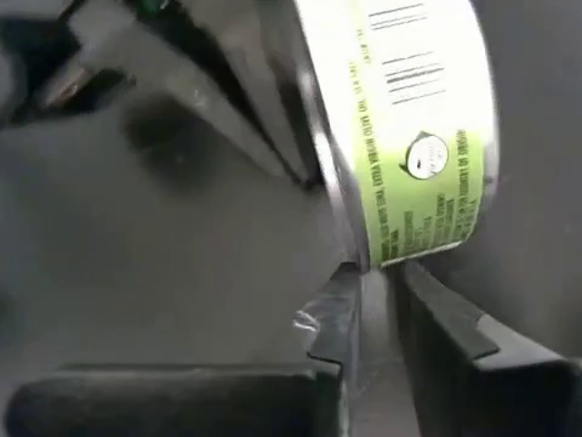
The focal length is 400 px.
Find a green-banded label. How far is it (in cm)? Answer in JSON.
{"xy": [415, 90], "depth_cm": 6.9}
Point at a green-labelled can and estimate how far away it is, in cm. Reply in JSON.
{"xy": [393, 74], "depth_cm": 6.9}
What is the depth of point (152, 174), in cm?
18.2
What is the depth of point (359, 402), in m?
0.135
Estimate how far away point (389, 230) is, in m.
0.090
